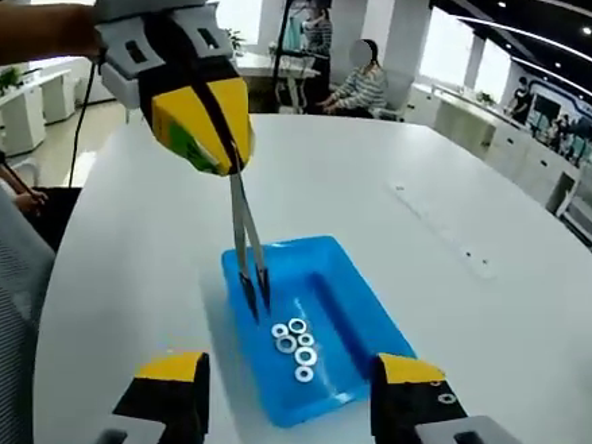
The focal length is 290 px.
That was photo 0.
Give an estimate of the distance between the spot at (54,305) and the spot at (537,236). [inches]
36
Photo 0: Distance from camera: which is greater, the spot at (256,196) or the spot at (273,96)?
spot at (273,96)
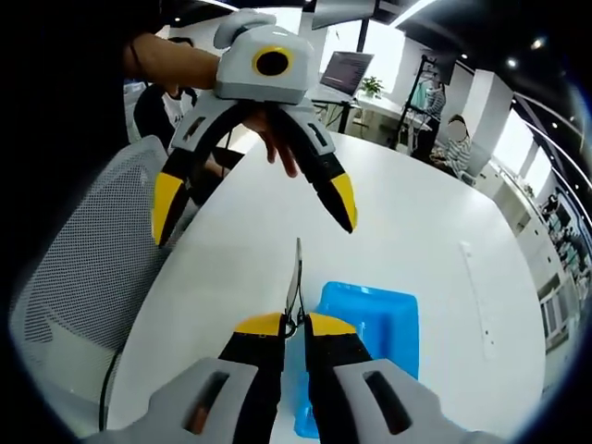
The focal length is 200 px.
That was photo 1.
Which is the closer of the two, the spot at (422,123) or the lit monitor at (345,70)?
lit monitor at (345,70)
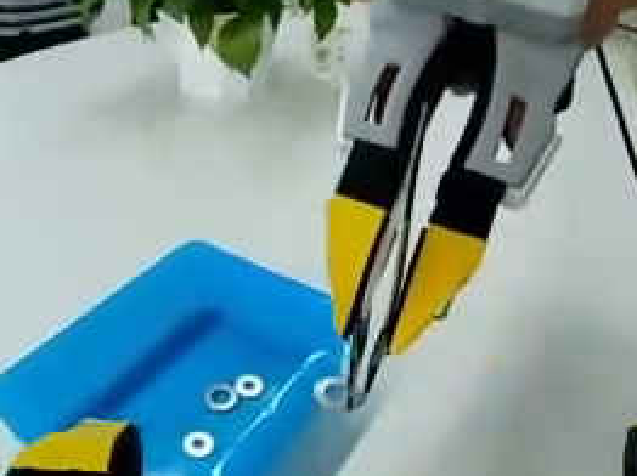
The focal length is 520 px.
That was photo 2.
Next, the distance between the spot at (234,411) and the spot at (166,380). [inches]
2
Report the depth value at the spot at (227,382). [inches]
11
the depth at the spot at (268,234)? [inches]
17
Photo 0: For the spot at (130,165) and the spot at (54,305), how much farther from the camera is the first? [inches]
11
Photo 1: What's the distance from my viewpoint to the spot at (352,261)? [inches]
11
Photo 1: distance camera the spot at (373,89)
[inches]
88
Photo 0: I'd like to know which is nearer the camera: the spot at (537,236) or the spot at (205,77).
spot at (205,77)
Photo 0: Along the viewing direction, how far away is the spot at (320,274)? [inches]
13
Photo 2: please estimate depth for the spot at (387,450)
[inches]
10
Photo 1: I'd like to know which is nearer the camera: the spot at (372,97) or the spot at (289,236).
spot at (289,236)
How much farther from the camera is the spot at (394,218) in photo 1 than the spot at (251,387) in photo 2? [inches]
4
